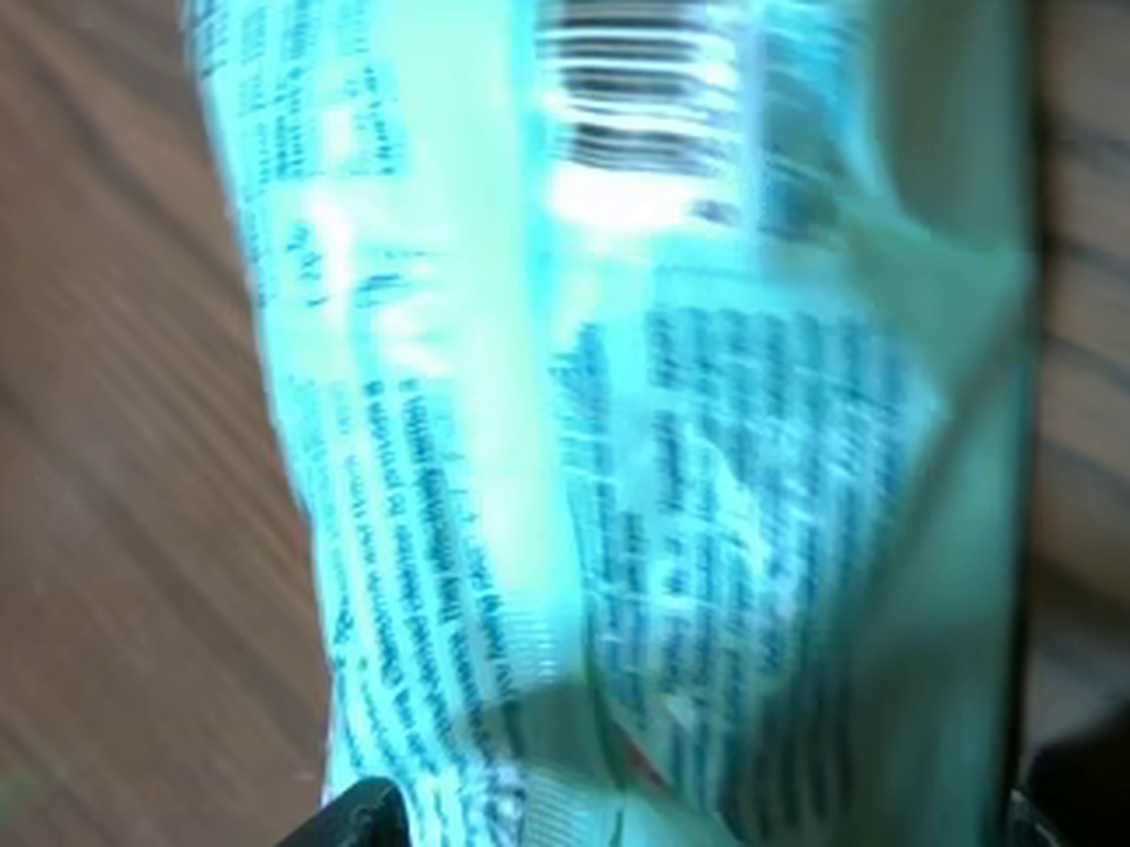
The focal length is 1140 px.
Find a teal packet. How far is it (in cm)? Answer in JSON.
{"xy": [610, 61], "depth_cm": 7.0}
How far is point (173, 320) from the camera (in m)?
0.16
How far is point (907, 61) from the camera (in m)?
0.07
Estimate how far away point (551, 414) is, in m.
0.08
